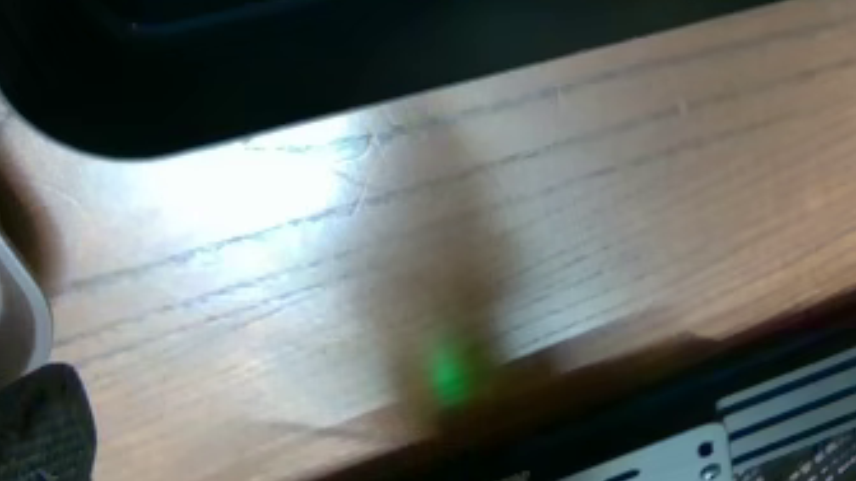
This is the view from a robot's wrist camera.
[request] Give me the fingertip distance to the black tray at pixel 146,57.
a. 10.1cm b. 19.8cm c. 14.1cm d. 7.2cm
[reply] c.
